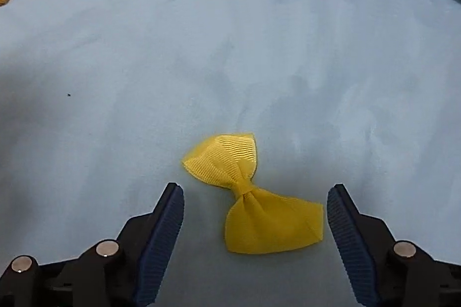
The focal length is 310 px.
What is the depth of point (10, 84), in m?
0.153
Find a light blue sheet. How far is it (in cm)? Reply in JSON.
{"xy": [60, 107], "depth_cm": 15.0}
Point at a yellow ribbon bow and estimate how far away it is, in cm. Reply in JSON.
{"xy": [264, 221], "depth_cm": 12.7}
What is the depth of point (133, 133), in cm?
14.7
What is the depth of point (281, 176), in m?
0.144
